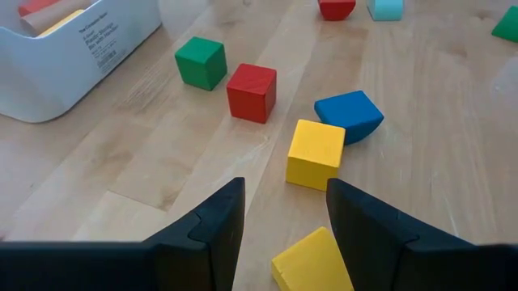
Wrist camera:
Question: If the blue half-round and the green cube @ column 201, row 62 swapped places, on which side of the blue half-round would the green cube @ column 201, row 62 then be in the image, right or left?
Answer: right

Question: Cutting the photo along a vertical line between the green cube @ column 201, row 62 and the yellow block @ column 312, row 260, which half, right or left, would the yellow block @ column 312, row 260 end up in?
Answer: right

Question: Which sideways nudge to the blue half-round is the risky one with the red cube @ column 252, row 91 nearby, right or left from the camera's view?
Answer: left

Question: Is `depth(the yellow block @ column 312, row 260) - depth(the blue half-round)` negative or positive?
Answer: negative

